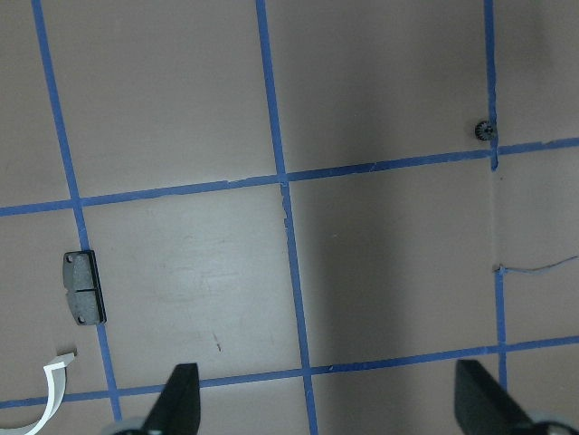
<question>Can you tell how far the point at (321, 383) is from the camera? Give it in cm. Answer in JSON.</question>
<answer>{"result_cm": 52.0}</answer>
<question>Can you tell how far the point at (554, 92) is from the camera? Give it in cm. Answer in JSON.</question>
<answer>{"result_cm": 46.6}</answer>
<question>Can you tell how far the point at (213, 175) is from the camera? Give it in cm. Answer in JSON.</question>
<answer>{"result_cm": 47.8}</answer>
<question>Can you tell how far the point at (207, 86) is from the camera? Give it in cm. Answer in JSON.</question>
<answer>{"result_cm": 46.2}</answer>
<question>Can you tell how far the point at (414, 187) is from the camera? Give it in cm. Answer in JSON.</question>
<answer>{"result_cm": 48.2}</answer>
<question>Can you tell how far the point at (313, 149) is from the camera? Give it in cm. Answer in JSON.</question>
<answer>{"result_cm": 47.4}</answer>
